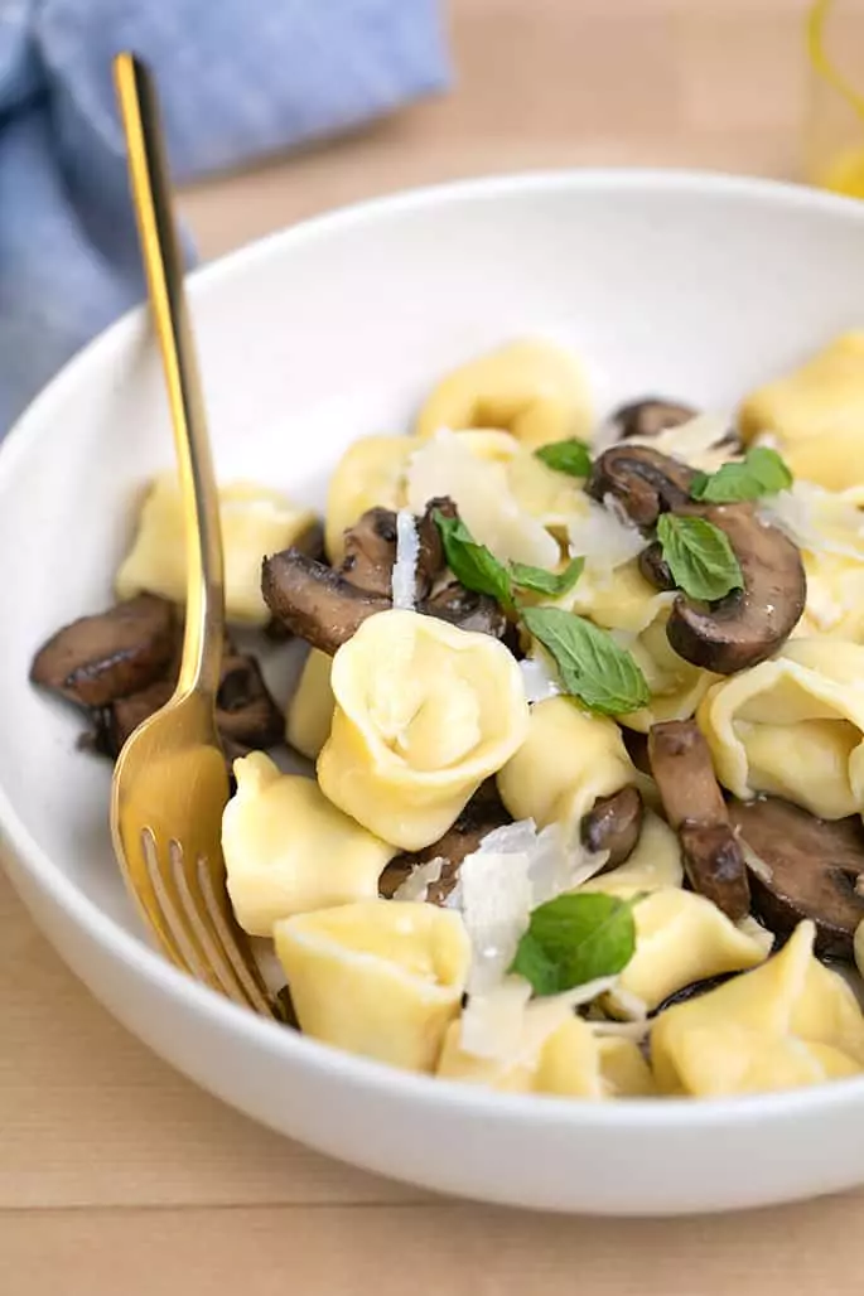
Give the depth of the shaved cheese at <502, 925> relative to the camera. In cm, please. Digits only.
37.6
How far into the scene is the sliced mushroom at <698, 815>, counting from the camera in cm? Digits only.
38.9
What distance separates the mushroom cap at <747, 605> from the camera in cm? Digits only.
40.5
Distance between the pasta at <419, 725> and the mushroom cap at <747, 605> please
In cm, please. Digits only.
6.1
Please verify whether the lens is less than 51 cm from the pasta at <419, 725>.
Yes
